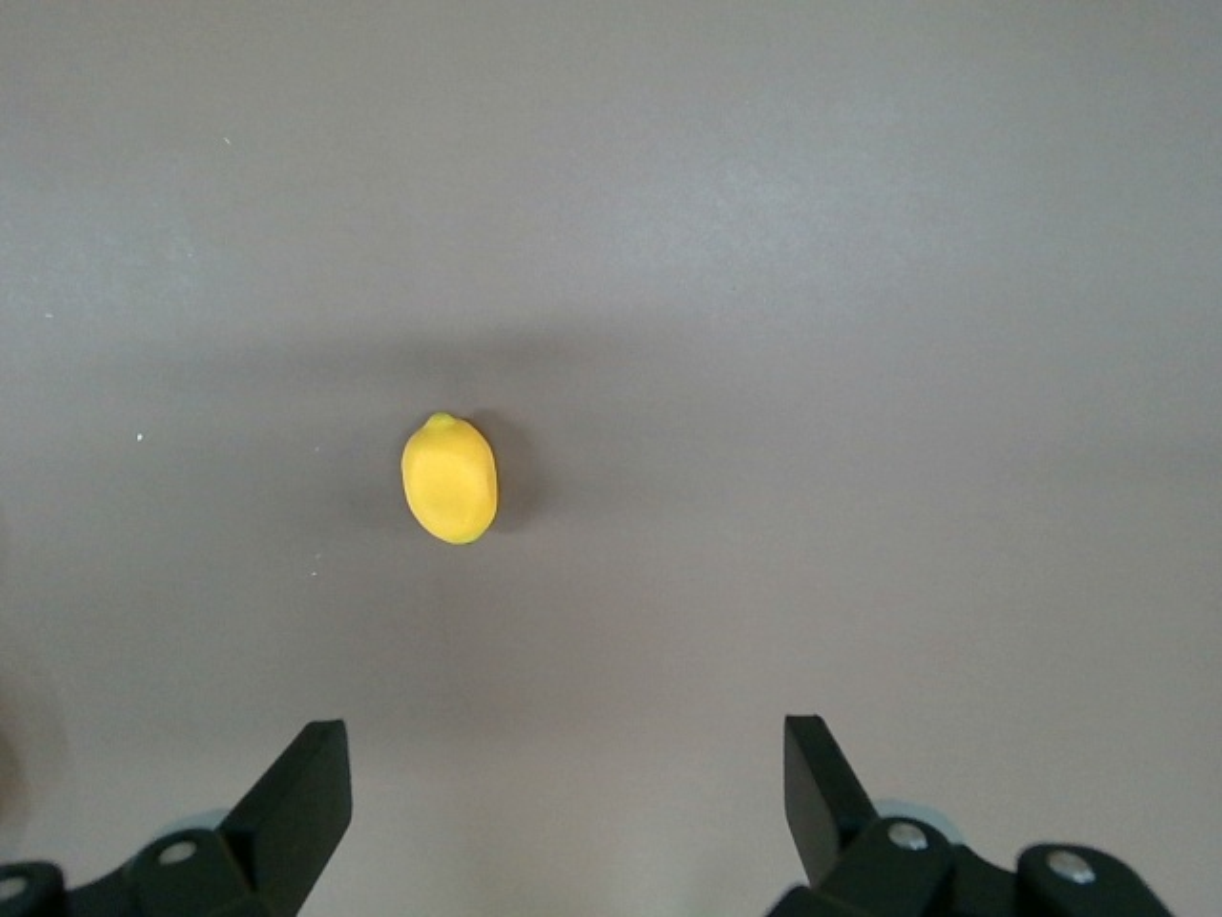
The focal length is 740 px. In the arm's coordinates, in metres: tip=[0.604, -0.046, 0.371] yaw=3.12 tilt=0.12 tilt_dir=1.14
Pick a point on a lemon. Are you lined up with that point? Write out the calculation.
Lemon: at (447, 453)
Going straight down, the gripper lands at: (619, 430)
Gap right in the picture ≈ -0.111 m
Gap up in the picture ≈ -0.005 m
Picture right, in the arm's axes = (cos(yaw), sin(yaw)) = (cos(3.12), sin(3.12)) = (-1.000, 0.022)
Picture up, in the arm's axes = (-sin(yaw), cos(yaw)) = (-0.022, -1.000)
Move = gap right · picture right + gap up · picture up = -0.111 · (-1.000, 0.022) + (-0.005) · (-0.022, -1.000) = (0.111, 0.003) m
Goal = tip + move = (0.604, -0.046) + (0.111, 0.003) = (0.715, -0.043) m
Length of the move = √(0.111² + 0.003²) = 0.111 m
Lined up (within 0.02 m)? 0.111 ≥ 0.02, so no
